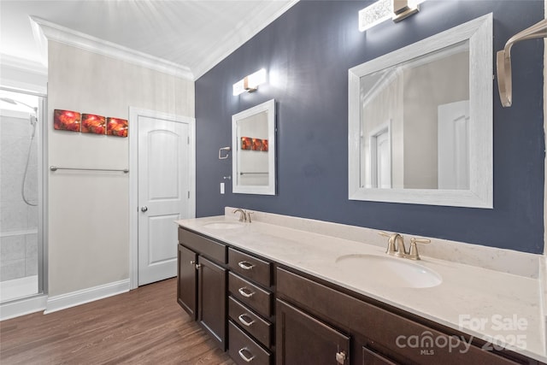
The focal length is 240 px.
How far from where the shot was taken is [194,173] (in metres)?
3.30

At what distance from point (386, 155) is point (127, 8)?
2.43 meters

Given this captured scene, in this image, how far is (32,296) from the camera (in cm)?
237

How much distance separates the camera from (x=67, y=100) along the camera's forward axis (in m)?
2.45

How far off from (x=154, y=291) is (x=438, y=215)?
2899 mm

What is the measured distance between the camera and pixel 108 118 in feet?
8.81

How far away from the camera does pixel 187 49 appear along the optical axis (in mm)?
2750

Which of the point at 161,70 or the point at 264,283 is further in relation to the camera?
the point at 161,70

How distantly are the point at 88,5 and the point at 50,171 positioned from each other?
5.06ft

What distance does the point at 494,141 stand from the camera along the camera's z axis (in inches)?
39.0

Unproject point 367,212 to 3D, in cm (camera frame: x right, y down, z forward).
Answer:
(55, 18, 142)

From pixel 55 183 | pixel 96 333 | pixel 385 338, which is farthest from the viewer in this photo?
pixel 55 183

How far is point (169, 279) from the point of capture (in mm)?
3096

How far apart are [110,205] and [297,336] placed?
254 cm

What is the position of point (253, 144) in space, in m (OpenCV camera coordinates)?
(-0.19, -0.36, 2.27)

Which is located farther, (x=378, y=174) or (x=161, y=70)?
(x=161, y=70)

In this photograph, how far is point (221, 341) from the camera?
1.59 metres

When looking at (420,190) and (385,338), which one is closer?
(385,338)

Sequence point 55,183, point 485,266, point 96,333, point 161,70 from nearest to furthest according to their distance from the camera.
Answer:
point 485,266 < point 96,333 < point 55,183 < point 161,70

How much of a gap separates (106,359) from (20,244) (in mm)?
2160

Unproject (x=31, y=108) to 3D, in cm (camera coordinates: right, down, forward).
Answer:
(-250, -77, 250)

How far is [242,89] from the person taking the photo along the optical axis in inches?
91.4

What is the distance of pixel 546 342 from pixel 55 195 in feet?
10.8
